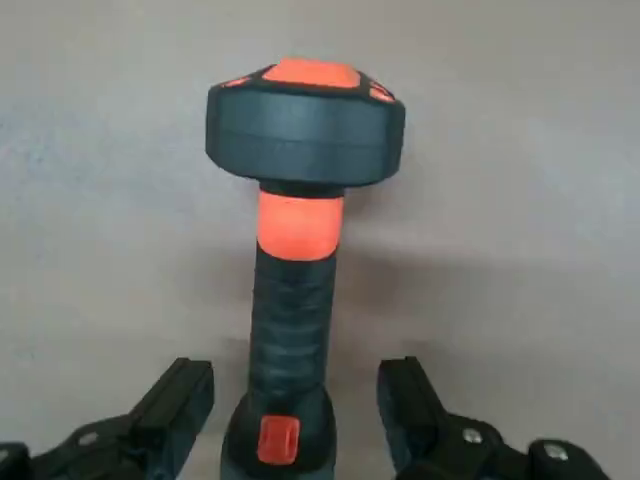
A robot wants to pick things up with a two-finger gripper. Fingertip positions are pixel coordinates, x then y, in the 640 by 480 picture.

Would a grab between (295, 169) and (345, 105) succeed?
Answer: No

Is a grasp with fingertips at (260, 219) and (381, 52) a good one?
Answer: Yes

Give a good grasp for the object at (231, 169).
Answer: [[304, 220], [314, 37]]

